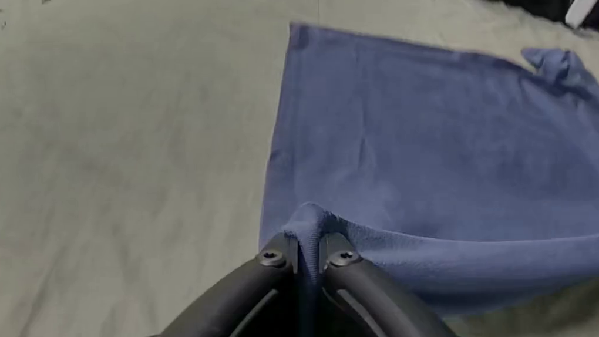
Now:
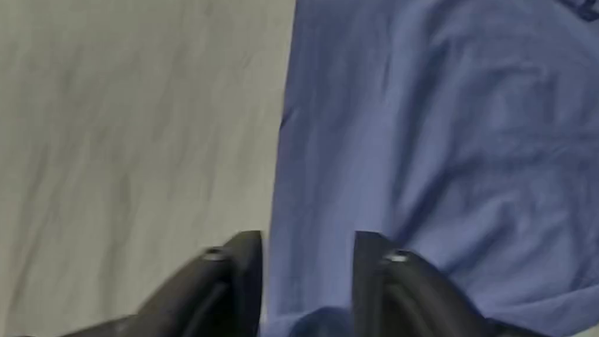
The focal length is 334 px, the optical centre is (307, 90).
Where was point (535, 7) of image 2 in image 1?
[508, 88]
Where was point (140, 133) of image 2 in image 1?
[138, 208]
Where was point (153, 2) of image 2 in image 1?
[152, 82]
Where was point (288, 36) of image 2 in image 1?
[275, 125]
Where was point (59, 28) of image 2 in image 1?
[62, 97]
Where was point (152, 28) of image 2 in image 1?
[151, 109]
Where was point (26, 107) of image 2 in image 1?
[29, 170]
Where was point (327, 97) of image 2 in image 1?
[309, 183]
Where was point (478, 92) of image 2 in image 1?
[448, 175]
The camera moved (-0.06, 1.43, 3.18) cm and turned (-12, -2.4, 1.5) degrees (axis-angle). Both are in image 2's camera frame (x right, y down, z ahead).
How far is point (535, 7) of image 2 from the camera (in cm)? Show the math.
Same point in image 1: (508, 88)
Lens distortion: too large to triangulate
Depth by eye ≈ 39.8 cm
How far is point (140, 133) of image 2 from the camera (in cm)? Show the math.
Same point in image 1: (138, 208)
Lens distortion: too large to triangulate
Depth by eye ≈ 22.5 cm
